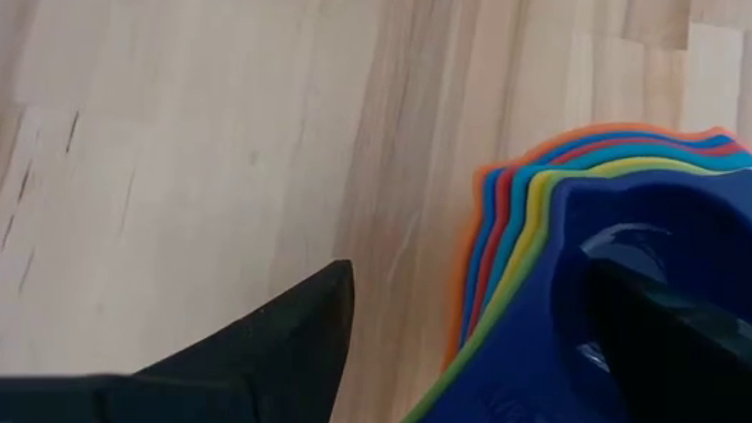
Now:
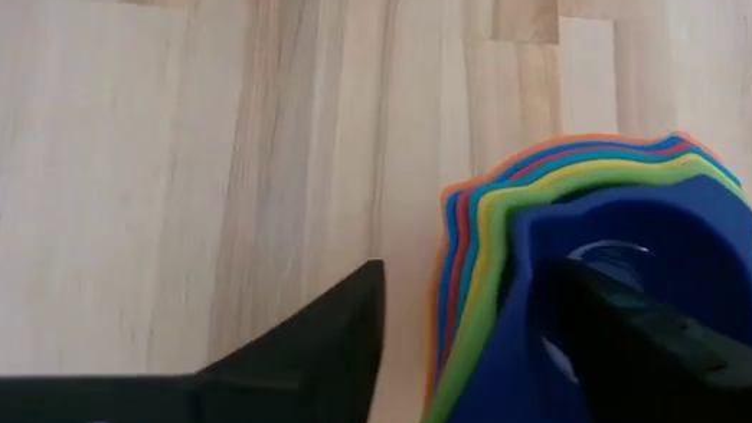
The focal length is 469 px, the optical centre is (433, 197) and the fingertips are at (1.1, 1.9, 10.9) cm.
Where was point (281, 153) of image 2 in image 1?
[409, 125]
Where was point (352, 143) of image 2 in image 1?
[480, 123]
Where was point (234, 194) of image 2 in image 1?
[359, 161]
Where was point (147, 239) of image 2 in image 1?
[271, 200]
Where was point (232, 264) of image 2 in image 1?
[351, 230]
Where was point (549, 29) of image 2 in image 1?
[679, 33]
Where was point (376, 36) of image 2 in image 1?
[510, 19]
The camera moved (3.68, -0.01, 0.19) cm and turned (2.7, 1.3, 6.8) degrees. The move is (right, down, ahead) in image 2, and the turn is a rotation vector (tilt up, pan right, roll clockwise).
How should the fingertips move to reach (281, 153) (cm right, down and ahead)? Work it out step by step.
Match in image 1: (409, 125)
Lens distortion: small
Corrected for the turn = (409, 125) rotated by (-2.7, -1.3, -6.8) degrees = (391, 151)
Disparity in x = 391 - 281 = 110 px
Pixels from centre = 391 - 433 = -42 px
Depth = (focal length × move right - pixels from centre × move ahead) / disparity = (469 × 3.68 - (-42) × 0.19) / 110 = (1725.92 - (-7.98)) / 110 = 1733.9 / 110 = 15.8 cm
Right of the camera = (x - centre x) × depth / focal length = (281 - 433) × 15.8 / 469 = -5.1 cm
Down from the camera = (y - centre y) × depth / focal length = (153 - 197) × 15.8 / 469 = -1.5 cm
Offset = (right, down, depth) - fingertips = (-5.1, -1.5, 15.8) - (1.1, 1.9, 10.9) = (-6.2, -3.4, 4.9) cm
Between the fingers? no
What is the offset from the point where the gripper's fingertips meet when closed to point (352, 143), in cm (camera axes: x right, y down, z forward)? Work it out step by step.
Match in image 1: (480, 123)
Lens distortion: small
Corrected for the turn = (480, 123) rotated by (-2.7, -1.3, -6.8) degrees = (461, 141)
Disparity in x = 461 - 352 = 109 px
Pixels from centre = 461 - 433 = 28 px
Depth = (focal length × move right - pixels from centre × move ahead) / disparity = (469 × 3.68 - 28 × 0.19) / 109 = (1725.92 - 5.32) / 109 = 1720.6 / 109 = 15.8 cm
Right of the camera = (x - centre x) × depth / focal length = (352 - 433) × 15.8 / 469 = -2.7 cm
Down from the camera = (y - centre y) × depth / focal length = (143 - 197) × 15.8 / 469 = -1.8 cm
Offset = (right, down, depth) - fingertips = (-2.7, -1.8, 15.8) - (1.1, 1.9, 10.9) = (-3.8, -3.7, 4.9) cm
Between the fingers? no
